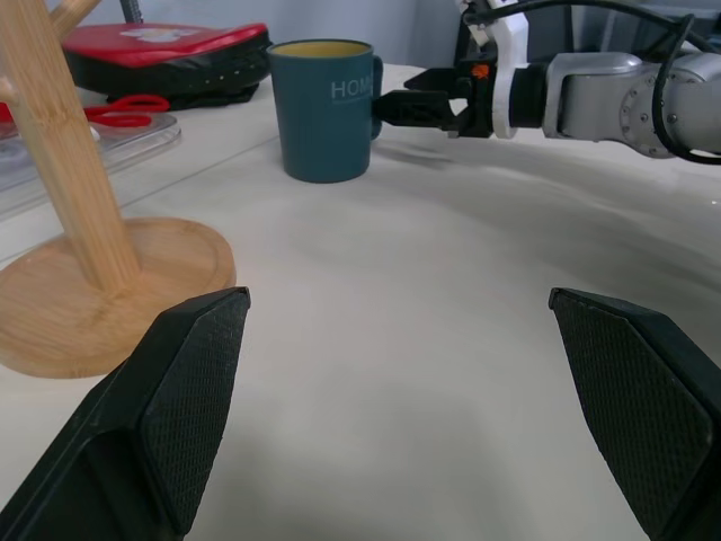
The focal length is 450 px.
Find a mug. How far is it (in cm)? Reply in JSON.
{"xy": [327, 79], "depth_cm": 31.9}
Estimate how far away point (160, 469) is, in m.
0.062
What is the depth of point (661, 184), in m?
0.371
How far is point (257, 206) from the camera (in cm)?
33.7
